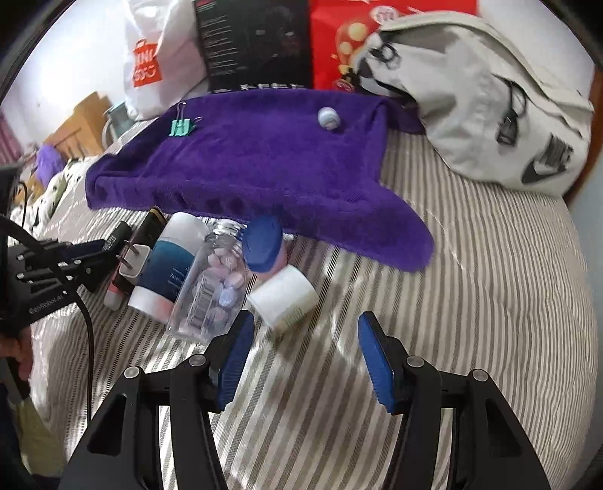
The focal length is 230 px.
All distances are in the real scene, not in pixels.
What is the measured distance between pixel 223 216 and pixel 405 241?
13.5 centimetres

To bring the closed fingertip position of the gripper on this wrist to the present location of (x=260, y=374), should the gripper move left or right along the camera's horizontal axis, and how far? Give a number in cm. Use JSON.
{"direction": "left", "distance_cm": 2.8}

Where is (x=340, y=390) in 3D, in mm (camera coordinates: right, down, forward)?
(19, 75, 113)

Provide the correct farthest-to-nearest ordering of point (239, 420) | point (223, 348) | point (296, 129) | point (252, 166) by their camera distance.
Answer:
point (296, 129), point (252, 166), point (239, 420), point (223, 348)

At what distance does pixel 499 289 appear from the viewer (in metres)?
0.135

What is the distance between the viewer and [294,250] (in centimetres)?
16.3

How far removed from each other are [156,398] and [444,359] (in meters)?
0.151

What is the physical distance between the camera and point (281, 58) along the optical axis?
269 mm

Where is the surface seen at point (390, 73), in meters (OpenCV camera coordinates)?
(0.088, -0.191, 0.173)

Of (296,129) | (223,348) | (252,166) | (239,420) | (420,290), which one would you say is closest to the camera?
(223,348)

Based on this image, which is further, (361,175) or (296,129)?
(296,129)

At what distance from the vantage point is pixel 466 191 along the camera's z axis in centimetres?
19.2

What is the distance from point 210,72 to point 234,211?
37.3 cm

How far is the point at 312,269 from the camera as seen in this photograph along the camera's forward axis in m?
0.155

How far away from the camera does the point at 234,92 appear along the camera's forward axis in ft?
0.881

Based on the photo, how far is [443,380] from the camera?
0.064 metres

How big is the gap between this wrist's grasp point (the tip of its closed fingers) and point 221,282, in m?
0.055

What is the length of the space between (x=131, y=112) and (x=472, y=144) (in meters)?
0.636

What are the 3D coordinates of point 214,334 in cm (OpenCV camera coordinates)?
(-5.2, 4.4, 11.8)

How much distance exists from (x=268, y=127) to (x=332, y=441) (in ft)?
1.017

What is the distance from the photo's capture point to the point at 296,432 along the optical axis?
101 millimetres

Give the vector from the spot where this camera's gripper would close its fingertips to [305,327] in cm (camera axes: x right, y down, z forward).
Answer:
(-0.2, 0.6, 0.5)

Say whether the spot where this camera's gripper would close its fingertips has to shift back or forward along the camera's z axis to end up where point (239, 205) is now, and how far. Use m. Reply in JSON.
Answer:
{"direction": "forward", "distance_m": 0.025}

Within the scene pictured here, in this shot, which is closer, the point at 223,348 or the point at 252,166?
the point at 223,348

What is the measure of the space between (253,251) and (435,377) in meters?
0.108

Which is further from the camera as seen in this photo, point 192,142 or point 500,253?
point 192,142

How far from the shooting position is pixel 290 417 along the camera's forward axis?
0.106m
